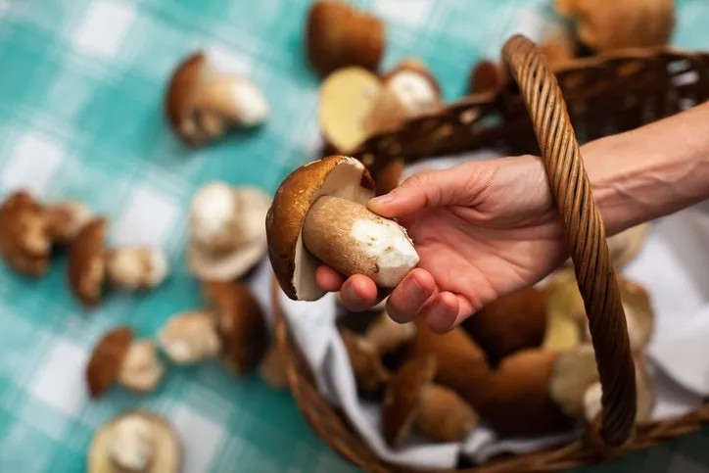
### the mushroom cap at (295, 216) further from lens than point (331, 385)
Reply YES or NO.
NO

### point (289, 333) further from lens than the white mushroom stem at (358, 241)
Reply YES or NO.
YES

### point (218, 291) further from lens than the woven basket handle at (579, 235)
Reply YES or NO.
YES

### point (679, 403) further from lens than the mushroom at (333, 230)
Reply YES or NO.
YES

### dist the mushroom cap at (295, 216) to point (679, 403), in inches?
13.8 in or so.

